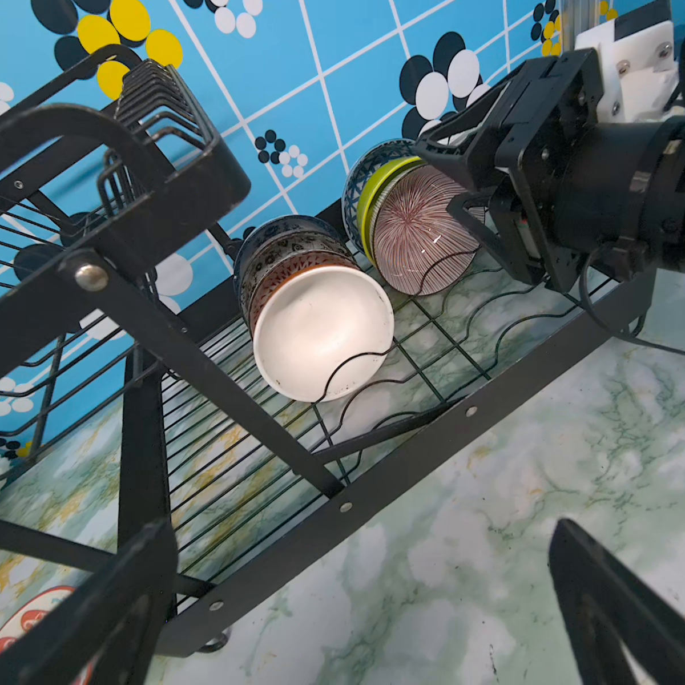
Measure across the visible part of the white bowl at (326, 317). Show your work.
Actual size ≈ 11.9 cm
Edges: (271, 386), (376, 282)
Apparent size = √((376 - 271)² + (386 - 282)²) = 148 px
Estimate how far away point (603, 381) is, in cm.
27.7
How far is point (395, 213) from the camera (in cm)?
35.4
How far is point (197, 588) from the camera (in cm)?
22.5
